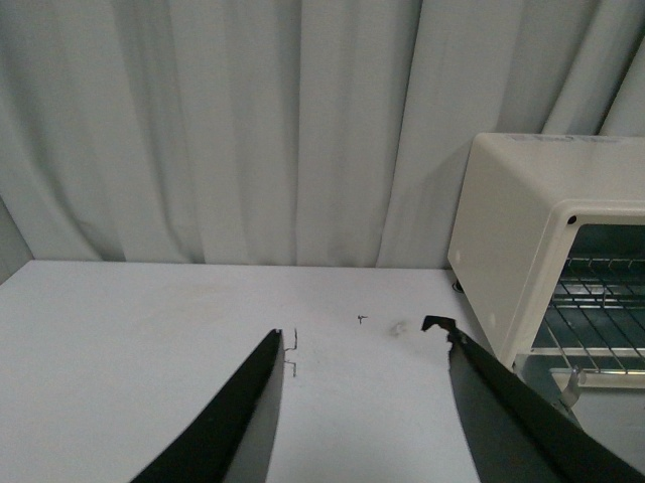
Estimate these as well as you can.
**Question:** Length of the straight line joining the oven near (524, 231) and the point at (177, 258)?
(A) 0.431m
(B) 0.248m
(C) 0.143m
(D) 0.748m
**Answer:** A

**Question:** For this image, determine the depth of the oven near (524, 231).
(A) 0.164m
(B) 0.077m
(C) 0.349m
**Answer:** C

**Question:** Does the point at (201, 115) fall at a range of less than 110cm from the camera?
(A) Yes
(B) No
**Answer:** A

